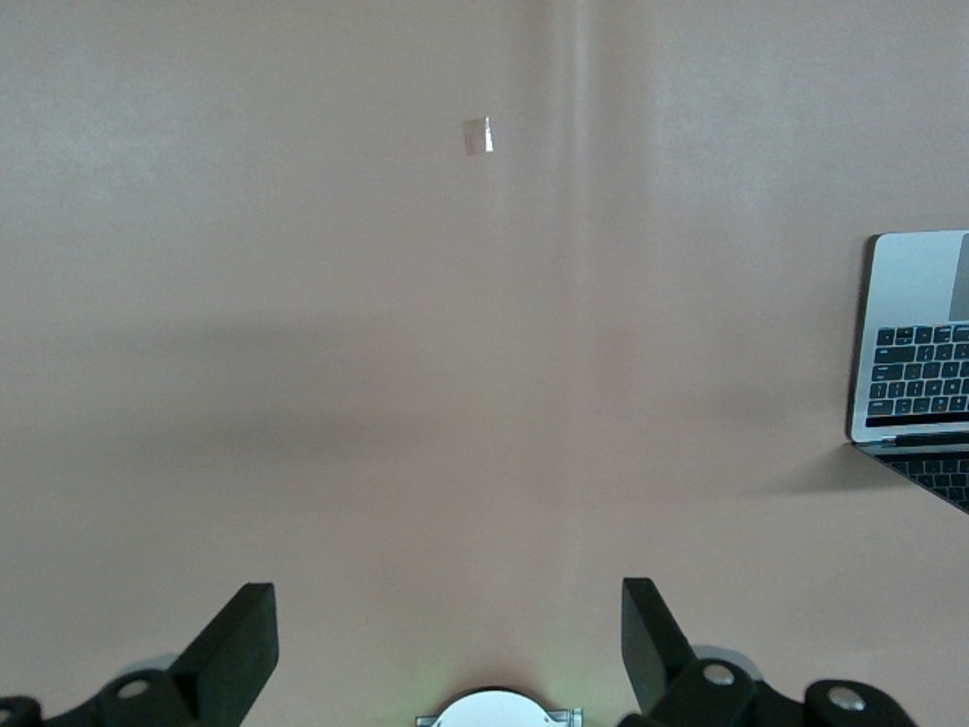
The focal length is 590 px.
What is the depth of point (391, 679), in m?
0.668
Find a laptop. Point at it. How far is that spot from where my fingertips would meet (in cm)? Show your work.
Where the fingertips would meet: pixel (452, 592), depth ≈ 16.4 cm
Laptop: pixel (910, 393), depth ≈ 58.8 cm
Forward = object depth - fingertip depth = 58.8 - 16.4 = 42.4 cm
Right of the fingertips ≈ 43.7 cm
Down from the fingertips ≈ -3.9 cm
Straight-line distance = √(forward² + right² + down²) = √(42.4² + 43.7² + (-3.9)²) = 61.0 cm
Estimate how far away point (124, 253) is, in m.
0.536
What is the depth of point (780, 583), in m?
0.648
